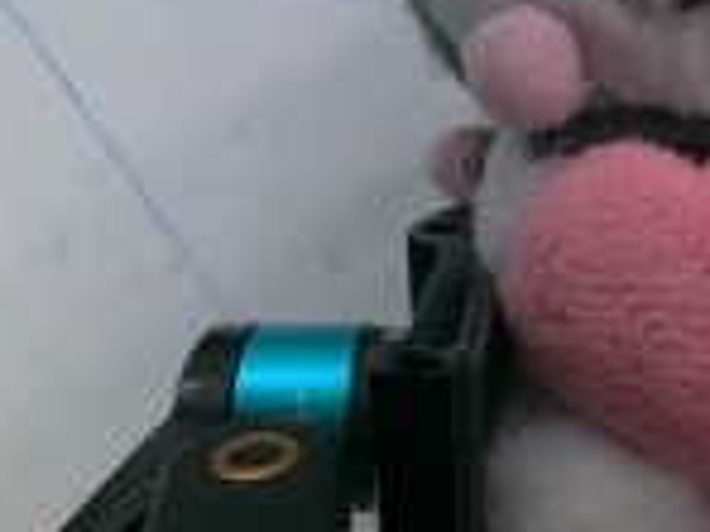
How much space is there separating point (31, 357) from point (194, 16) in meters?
0.066

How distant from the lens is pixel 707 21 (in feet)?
0.201

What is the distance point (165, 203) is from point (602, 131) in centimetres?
13.2

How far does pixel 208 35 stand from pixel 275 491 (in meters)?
0.139

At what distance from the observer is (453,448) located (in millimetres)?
71

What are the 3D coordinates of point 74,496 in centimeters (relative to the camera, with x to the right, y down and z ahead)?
(-4.2, 3.6, 17.9)

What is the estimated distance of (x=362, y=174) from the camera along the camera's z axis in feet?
0.601

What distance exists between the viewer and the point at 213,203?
0.188m

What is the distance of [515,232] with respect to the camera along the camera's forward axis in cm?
6.4

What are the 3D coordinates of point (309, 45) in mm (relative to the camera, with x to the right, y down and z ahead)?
(-7, -40, 193)

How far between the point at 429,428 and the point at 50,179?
13.9 cm

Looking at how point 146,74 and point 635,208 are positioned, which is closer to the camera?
point 635,208

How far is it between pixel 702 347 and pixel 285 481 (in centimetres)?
3.0

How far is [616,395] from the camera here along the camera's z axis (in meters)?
0.060

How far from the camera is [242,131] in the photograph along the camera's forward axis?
190 mm

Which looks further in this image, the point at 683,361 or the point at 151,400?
the point at 151,400

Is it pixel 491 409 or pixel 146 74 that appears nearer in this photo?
pixel 491 409

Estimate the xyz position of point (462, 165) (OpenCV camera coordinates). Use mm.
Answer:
(10, -9, 97)

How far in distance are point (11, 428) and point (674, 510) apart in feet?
0.467

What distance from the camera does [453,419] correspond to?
7.1cm

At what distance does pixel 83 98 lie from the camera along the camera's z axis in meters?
0.199
